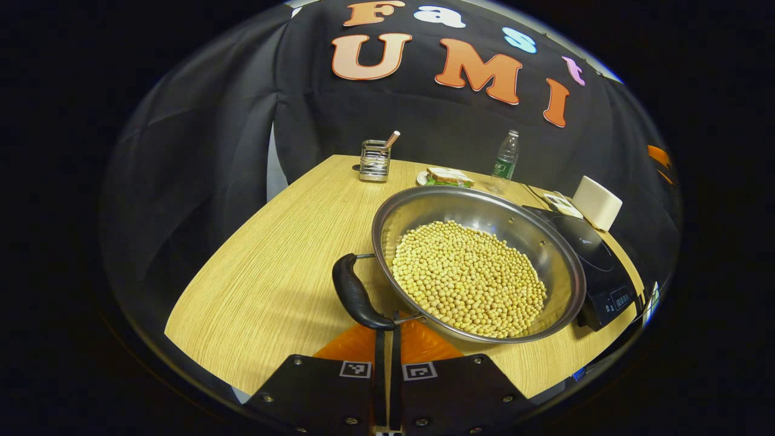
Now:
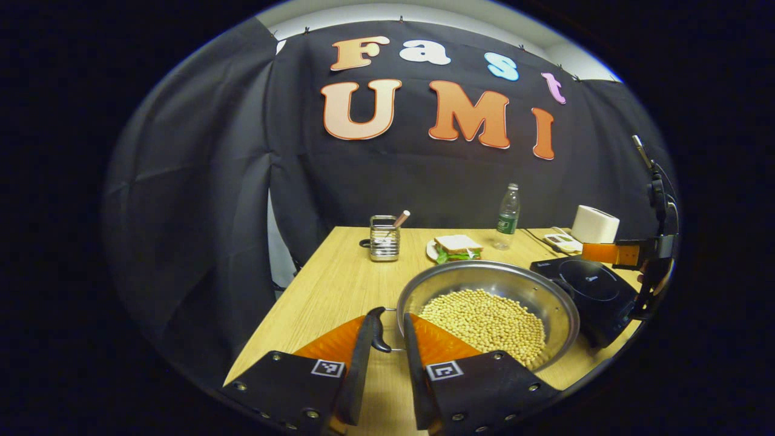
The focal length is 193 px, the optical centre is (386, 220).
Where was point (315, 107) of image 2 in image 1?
[325, 54]
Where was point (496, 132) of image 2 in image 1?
[505, 89]
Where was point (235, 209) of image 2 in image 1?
[238, 142]
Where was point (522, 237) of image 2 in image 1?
[518, 187]
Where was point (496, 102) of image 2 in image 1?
[509, 64]
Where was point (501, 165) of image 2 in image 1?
[507, 118]
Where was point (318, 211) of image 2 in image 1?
[320, 143]
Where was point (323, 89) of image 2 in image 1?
[334, 40]
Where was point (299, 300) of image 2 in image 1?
[279, 209]
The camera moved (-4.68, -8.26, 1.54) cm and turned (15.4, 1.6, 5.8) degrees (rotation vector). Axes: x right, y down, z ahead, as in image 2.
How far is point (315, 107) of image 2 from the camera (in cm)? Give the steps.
Same point in image 1: (325, 54)
Lens distortion: too large to triangulate
Depth: about 63.1 cm
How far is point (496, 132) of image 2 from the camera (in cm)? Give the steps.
Same point in image 1: (505, 89)
Lens distortion: too large to triangulate
Depth: about 60.2 cm
